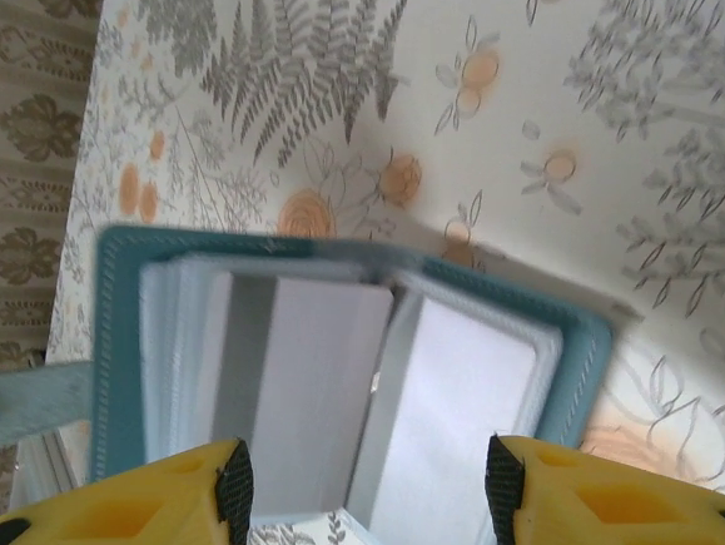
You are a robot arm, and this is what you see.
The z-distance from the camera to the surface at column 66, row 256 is 47.6 centimetres.
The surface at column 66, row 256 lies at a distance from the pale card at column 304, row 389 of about 42.9 centimetres.
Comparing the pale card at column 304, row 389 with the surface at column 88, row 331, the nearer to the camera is the pale card at column 304, row 389.
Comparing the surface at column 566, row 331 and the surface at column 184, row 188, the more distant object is the surface at column 184, row 188.
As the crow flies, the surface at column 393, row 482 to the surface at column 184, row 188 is 21.9 centimetres.
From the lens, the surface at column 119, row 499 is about 7.0 centimetres away.
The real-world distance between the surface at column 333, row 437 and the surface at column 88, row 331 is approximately 34.8 centimetres.
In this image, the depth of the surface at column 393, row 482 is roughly 15.5 centimetres.
